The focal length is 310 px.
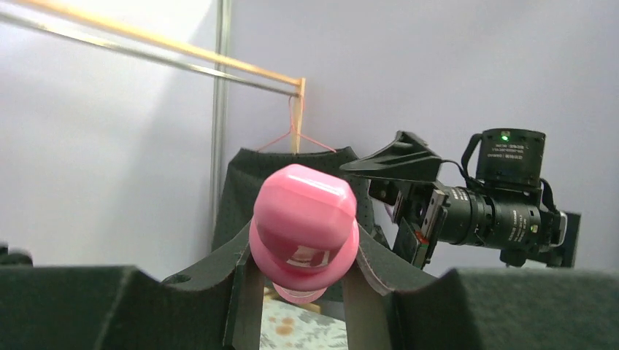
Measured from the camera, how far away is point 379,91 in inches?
30.00

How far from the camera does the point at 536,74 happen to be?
2.011ft

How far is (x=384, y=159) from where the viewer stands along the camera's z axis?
27.4cm

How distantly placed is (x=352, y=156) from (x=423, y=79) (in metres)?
0.239

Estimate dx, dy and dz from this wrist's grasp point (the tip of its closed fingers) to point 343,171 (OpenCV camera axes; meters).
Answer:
(0.028, -0.024, 0.099)

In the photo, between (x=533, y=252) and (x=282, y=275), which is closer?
(x=282, y=275)

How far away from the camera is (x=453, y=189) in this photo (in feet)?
1.003

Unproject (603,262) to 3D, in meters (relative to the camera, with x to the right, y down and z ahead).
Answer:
(0.552, 0.160, 0.587)

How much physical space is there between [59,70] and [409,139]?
0.683 metres

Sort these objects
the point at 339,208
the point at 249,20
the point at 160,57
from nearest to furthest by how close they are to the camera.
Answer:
the point at 339,208, the point at 160,57, the point at 249,20

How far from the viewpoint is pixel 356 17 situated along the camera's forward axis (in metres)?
0.779

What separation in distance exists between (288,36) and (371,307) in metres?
0.902

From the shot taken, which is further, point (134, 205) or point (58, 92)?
point (134, 205)

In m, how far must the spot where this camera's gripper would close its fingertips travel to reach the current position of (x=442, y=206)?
0.164

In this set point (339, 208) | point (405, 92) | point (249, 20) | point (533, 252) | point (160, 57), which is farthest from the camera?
point (249, 20)

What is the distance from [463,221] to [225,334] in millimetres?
283

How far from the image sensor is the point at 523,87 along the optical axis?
24.61 inches

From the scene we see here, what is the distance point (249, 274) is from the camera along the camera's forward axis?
8.9 centimetres

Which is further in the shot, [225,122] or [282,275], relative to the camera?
[225,122]

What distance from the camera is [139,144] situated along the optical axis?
2.513 ft

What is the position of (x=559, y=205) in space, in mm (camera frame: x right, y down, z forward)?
(494, 53, 616)

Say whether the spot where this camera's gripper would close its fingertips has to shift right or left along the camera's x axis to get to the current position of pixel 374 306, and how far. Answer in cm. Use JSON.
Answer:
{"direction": "right", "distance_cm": 1.7}

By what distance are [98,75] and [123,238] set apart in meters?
0.375

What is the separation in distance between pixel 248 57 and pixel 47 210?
2.049 ft

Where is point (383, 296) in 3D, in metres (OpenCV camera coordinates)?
(0.015, 0.024, 0.064)

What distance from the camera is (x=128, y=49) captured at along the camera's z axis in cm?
52.1

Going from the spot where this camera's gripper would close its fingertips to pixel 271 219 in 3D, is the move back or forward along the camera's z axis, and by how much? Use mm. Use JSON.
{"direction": "back", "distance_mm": 70}
